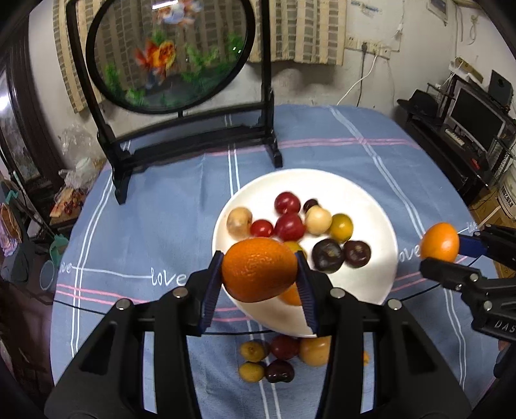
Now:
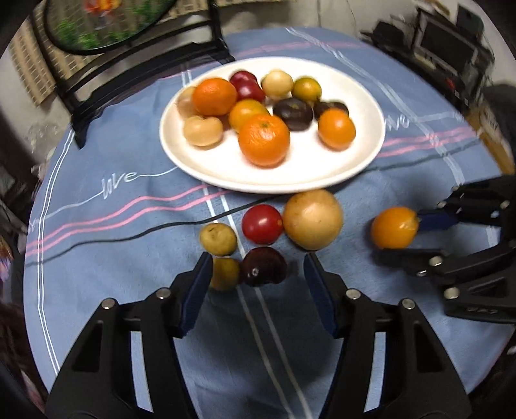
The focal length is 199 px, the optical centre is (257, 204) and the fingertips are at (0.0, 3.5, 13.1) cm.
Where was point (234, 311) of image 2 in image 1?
[254, 392]
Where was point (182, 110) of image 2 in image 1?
[232, 233]
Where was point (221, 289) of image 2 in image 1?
[249, 379]
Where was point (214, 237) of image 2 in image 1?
[252, 354]
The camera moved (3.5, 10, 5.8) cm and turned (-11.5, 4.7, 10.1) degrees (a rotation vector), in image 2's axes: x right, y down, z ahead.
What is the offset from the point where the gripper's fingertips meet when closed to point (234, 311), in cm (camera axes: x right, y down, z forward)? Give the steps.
Same point in image 1: (254, 392)
Lens distortion: too large to triangulate
Estimated depth: about 13.2 cm
Right of the camera: about -1.7 cm
Down from the camera: about 8.0 cm
Offset = (right, down, depth) - fingertips = (-1.7, 8.0, 13.2) - (0.0, 3.5, 13.1) = (-1.7, 4.5, 0.1) cm
Between the fingers? no
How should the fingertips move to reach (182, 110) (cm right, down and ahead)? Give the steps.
Same point in image 1: (232, 233)
Lens distortion: too large to triangulate
Estimated depth: about 19.8 cm
Right of the camera: about -8.6 cm
Down from the camera: about -10.8 cm
Offset = (right, down, depth) - fingertips = (-8.6, -10.8, 19.8) - (0.0, 3.5, 13.1) = (-8.6, -14.3, 6.7) cm
Between the fingers? no
